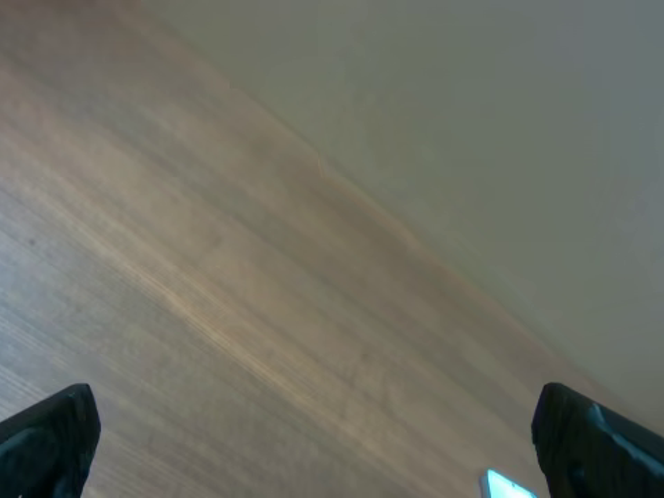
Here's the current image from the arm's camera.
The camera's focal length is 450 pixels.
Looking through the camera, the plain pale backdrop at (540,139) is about 57 cm away.
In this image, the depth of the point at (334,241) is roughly 51 cm.
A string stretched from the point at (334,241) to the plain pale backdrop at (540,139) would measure 30 cm.
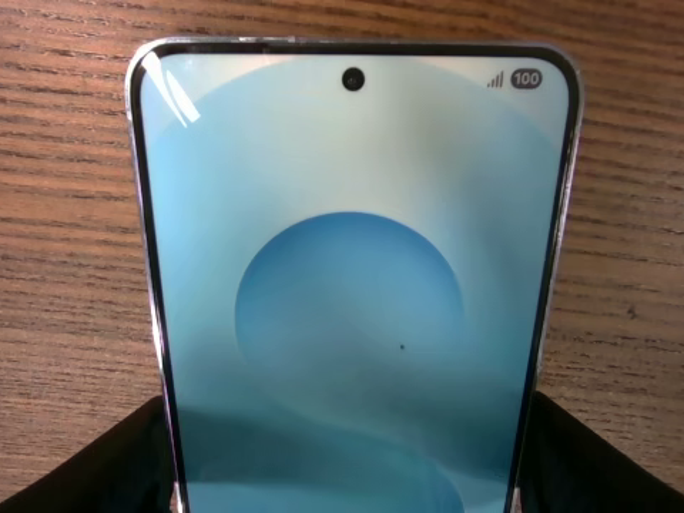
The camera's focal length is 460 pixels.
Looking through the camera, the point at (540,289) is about 8 cm away.
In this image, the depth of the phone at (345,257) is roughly 7 cm.
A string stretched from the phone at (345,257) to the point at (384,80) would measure 3 cm.
